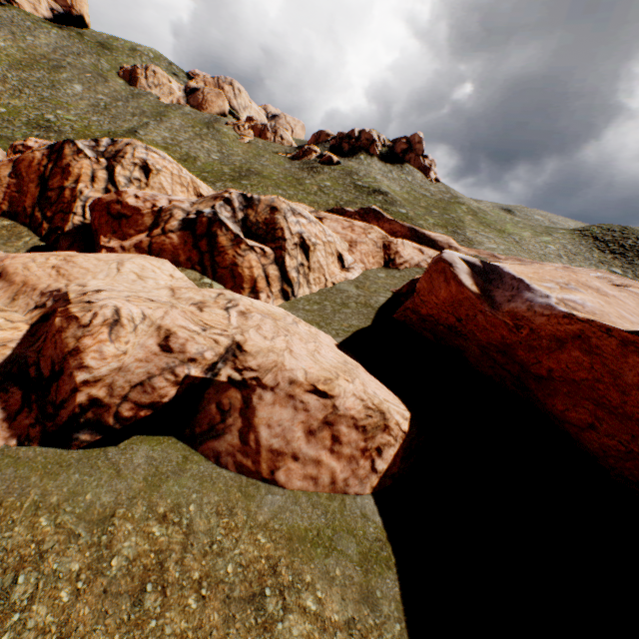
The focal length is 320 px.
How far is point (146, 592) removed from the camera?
26.4ft

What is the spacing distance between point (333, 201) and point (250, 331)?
128ft

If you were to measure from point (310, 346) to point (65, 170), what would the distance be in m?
26.5

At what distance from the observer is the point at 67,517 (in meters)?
9.01

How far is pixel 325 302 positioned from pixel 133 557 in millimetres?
17285

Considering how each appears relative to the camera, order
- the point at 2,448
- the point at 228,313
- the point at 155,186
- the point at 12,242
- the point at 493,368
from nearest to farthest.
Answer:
the point at 2,448 < the point at 228,313 < the point at 493,368 < the point at 12,242 < the point at 155,186

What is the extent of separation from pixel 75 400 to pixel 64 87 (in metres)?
77.8

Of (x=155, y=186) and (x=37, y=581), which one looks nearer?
(x=37, y=581)

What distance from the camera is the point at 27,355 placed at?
11414mm

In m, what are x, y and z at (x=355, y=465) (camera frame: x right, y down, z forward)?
(1.30, 5.20, 11.37)

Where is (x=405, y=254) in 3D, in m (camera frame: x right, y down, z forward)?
(8.43, -6.39, 31.20)

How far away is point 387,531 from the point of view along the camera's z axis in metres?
10.1

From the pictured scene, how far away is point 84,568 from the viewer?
8.20 meters

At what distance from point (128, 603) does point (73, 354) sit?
294 inches

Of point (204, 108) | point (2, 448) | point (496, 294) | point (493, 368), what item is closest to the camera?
point (2, 448)

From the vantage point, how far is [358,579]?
892cm

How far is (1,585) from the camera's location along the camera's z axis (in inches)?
301

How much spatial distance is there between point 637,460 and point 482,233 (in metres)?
37.0

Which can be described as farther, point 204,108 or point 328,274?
point 204,108

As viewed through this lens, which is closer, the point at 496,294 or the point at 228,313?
the point at 228,313

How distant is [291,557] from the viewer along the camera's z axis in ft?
30.1

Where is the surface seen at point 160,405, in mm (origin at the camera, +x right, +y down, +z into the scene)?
(-5549, 3009, 11133)

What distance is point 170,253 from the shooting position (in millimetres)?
20641
